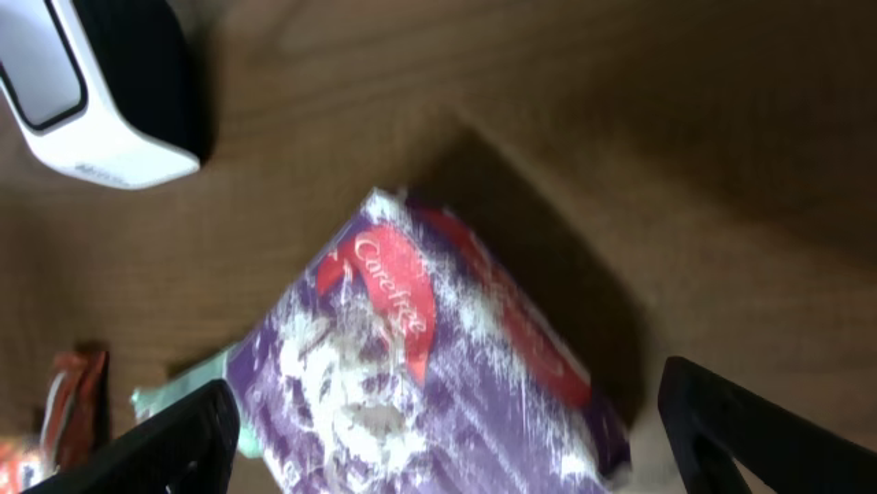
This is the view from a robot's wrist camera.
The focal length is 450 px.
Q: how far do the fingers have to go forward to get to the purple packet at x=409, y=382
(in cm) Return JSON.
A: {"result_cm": 4}
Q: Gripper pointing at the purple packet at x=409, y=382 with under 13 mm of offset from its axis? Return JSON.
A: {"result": false}
